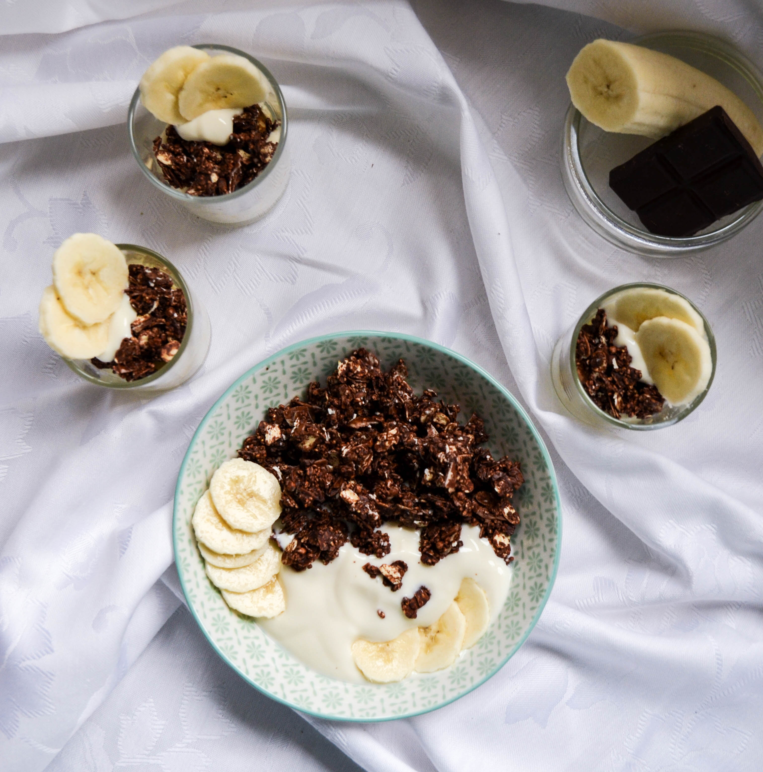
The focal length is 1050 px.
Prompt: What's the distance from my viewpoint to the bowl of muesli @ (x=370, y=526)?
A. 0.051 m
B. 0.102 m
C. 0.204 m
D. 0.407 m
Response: D

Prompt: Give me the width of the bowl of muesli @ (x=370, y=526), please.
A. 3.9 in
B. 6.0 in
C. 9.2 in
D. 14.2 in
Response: B

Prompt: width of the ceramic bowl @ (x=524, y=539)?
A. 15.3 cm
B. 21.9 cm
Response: A

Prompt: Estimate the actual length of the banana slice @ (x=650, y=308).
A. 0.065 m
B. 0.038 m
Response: B

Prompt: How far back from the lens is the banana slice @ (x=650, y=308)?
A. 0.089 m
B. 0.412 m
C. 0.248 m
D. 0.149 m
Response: B

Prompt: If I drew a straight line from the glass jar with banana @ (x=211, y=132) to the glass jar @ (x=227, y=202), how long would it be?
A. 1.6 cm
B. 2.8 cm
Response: B

